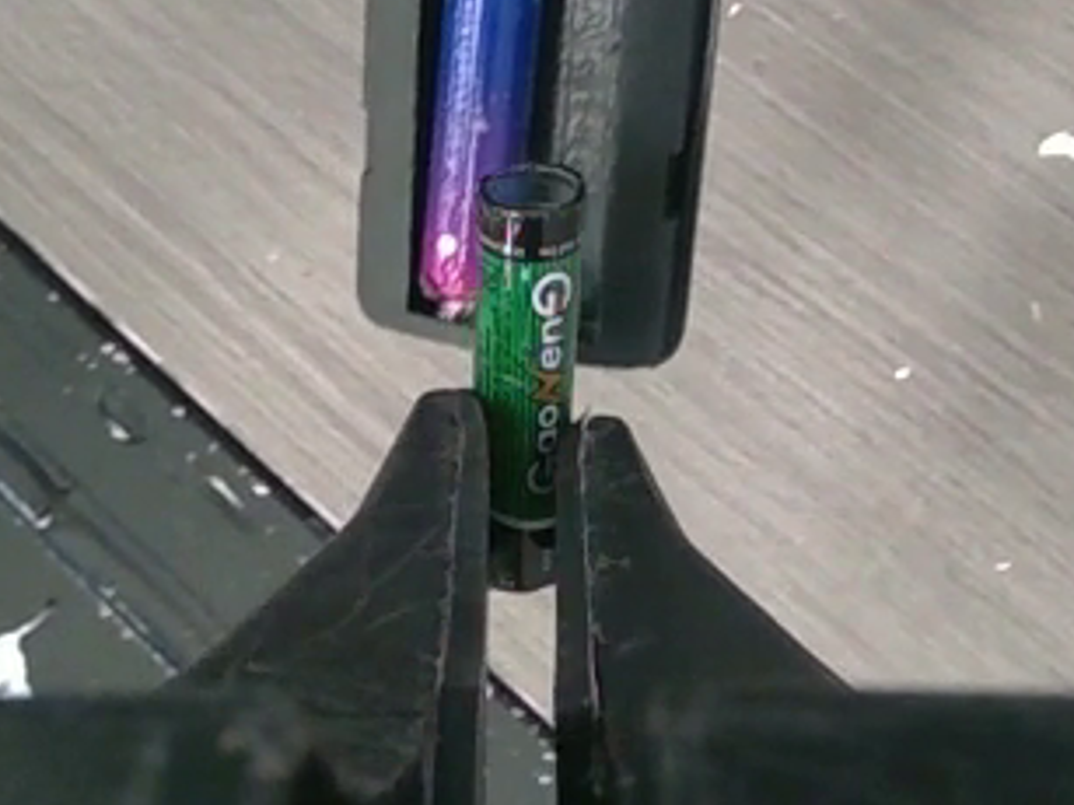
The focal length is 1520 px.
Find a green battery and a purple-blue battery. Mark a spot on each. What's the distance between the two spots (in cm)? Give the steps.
Green battery: at (526, 320), depth ~ 13.5 cm
Purple-blue battery: at (484, 64), depth ~ 15.7 cm
Gap across the image ~ 2.6 cm
Depth gap = 15.7 - 13.5 = 2.2 cm
Straight-line distance = sqrt(gap across the image**2 + depth gap**2) = sqrt(2.6**2 + 2.2**2) = 3.4 cm
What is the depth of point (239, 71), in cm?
41.2
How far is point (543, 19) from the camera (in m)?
0.156
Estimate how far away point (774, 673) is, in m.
0.082
